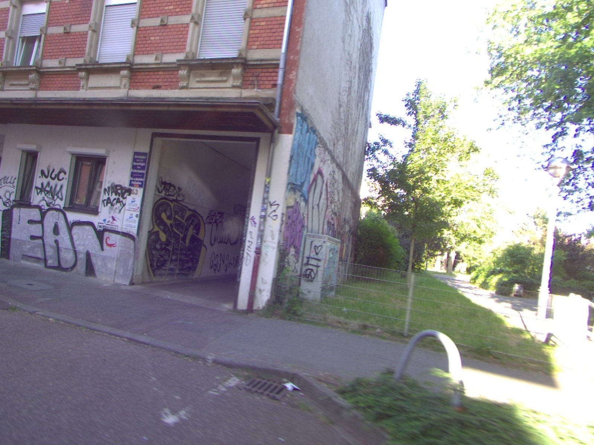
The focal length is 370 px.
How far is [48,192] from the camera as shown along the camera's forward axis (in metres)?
8.69

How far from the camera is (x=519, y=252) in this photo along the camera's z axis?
24741 mm

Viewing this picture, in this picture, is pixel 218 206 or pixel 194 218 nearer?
pixel 194 218

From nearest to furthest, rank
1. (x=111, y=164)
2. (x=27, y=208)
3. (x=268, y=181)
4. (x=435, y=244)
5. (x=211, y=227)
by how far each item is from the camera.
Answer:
(x=268, y=181) < (x=111, y=164) < (x=27, y=208) < (x=211, y=227) < (x=435, y=244)

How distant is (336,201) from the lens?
1210 cm

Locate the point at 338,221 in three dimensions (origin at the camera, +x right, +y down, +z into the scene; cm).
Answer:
(145, -4, 1302)

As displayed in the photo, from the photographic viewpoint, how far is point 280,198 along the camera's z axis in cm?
712

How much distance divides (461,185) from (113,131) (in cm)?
1359

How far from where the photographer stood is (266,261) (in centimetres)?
706

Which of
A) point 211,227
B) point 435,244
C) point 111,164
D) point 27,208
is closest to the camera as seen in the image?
point 111,164

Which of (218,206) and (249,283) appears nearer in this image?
(249,283)

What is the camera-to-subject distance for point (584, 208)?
717 inches

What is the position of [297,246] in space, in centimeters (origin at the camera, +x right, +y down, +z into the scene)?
(-1, 53, 827)

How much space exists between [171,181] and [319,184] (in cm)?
376

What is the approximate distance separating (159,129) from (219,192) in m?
3.52

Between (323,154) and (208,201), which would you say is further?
(208,201)

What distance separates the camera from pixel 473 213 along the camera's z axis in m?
40.2

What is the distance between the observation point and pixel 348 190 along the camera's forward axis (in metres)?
14.1

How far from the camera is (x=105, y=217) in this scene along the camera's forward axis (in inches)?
322

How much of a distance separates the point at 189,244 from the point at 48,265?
3389 millimetres

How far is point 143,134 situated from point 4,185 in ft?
14.6

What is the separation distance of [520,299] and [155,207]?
2042cm

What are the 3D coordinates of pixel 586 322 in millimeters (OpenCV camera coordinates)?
(4350, 1458, 5767)
